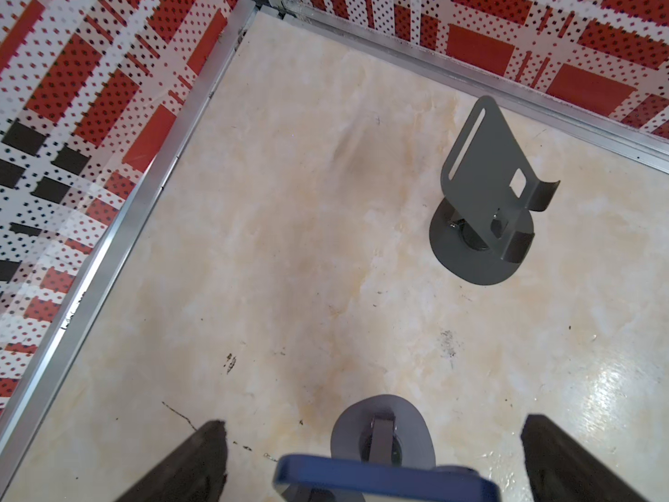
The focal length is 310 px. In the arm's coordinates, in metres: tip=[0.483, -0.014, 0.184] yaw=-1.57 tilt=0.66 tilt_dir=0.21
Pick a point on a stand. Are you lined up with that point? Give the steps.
Stand: at (380, 441)
Spot straight below the gripper: (404, 368)
Offset right in the image ≈ -0.017 m
Offset up in the image ≈ -0.044 m
Image right, in the arm's axes = (cos(yaw), sin(yaw)) = (cos(-1.57), sin(-1.57)) = (0.001, -1.000)
Image up, in the arm's axes = (-sin(yaw), cos(yaw)) = (1.000, 0.001)
Move = offset right · image right + offset up · image up = -0.017 · (0.001, -1.000) + (-0.044) · (1.000, 0.001) = (-0.044, 0.017) m
New position = tip + move = (0.483, -0.014) + (-0.044, 0.017) = (0.439, 0.003) m
Length of the move = √((-0.044)² + 0.017²) = 0.047 m
Lined up (within 0.02 m)? 0.047 ≥ 0.02, so no
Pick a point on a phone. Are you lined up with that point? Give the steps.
Phone: at (387, 478)
Spot straight below the gripper: (404, 368)
Offset right in the image ≈ 0.005 m (measured in the arm's xy plane; from this camera angle, the point appears left of the landing spot)
Offset up in the image ≈ -0.007 m
Image right, in the arm's axes = (cos(yaw), sin(yaw)) = (cos(-1.57), sin(-1.57)) = (0.001, -1.000)
Image up, in the arm's axes = (-sin(yaw), cos(yaw)) = (1.000, 0.001)
Move = offset right · image right + offset up · image up = 0.005 · (0.001, -1.000) + (-0.007) · (1.000, 0.001) = (-0.007, -0.005) m
New position = tip + move = (0.483, -0.014) + (-0.007, -0.005) = (0.476, -0.019) m
Length of the move = √((-0.007)² + (-0.005)²) = 0.009 m
Lined up (within 0.02 m)? 0.009 < 0.02, so yes
